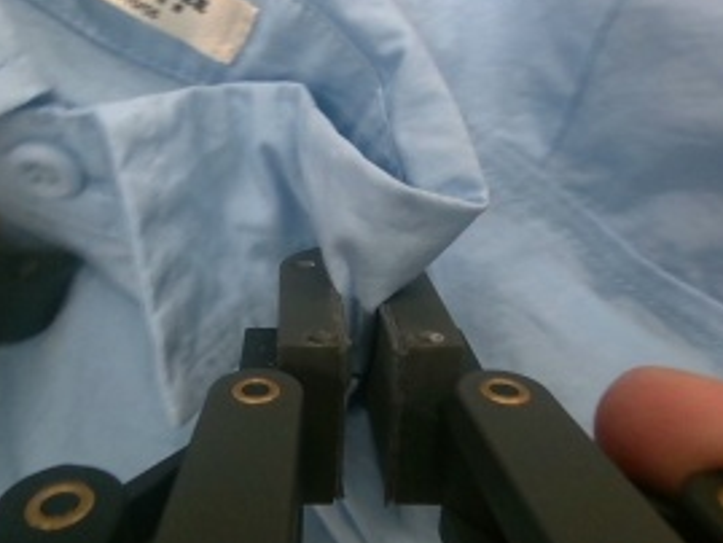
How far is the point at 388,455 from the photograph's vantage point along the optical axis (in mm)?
86

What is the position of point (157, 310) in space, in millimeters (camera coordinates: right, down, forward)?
(-40, 8, 111)

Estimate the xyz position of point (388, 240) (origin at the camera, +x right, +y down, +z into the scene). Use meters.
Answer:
(0.004, -0.005, 0.094)

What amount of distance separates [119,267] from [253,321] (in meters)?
0.03

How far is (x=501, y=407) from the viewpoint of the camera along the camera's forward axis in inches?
2.86

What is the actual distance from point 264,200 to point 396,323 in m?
0.05

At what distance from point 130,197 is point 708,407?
0.09 meters

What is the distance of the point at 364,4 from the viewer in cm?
11.1

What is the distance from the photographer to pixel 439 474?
8.6 cm

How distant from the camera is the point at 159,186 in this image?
0.363 feet

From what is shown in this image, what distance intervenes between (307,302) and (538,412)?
0.123 feet

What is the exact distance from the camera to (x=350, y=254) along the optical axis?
0.314ft

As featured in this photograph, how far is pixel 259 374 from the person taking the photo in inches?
2.97

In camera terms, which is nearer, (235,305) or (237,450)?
(237,450)

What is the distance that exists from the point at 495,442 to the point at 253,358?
0.123 ft

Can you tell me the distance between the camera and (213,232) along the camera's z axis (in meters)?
0.12

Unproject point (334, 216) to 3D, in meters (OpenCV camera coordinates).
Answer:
(-0.005, -0.009, 0.096)

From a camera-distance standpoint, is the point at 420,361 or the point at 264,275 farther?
the point at 264,275

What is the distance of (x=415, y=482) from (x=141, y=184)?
7.1 cm

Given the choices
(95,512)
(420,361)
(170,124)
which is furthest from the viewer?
(170,124)

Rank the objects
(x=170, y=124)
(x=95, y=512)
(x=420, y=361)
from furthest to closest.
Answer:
1. (x=170, y=124)
2. (x=420, y=361)
3. (x=95, y=512)

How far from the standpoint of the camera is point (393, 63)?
10.9 centimetres
